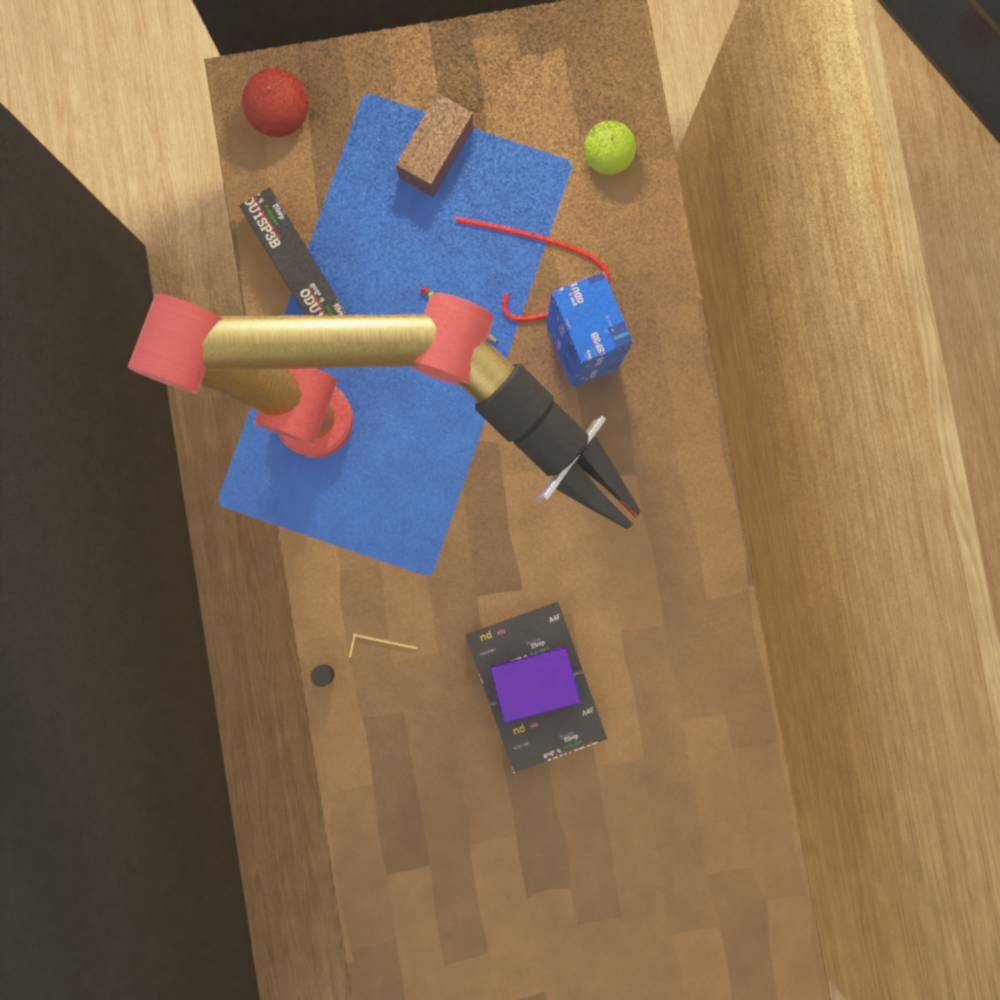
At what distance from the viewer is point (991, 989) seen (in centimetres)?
141.9

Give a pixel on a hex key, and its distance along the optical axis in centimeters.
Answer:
(377, 640), 158.6 centimeters

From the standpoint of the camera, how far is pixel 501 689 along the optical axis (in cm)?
153.2

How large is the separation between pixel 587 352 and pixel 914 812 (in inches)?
28.39

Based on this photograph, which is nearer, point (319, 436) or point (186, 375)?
point (186, 375)

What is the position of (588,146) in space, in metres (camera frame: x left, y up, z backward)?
(-0.111, 0.445, -1.590)

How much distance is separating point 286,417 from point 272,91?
443 mm

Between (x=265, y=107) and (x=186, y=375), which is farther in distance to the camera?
(x=265, y=107)

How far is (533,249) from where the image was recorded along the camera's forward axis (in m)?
1.626

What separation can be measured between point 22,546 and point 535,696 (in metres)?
0.638

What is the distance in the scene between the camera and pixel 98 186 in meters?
2.403

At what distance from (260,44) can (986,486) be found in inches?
59.40

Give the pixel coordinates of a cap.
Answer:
(322, 675)

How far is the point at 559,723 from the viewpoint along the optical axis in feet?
5.105

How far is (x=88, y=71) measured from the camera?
2420 millimetres

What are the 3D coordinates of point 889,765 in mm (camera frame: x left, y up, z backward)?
(-515, -351, -1668)

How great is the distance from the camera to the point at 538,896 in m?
1.567

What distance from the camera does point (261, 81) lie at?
1.564 metres

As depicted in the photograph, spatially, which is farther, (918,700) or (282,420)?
(918,700)
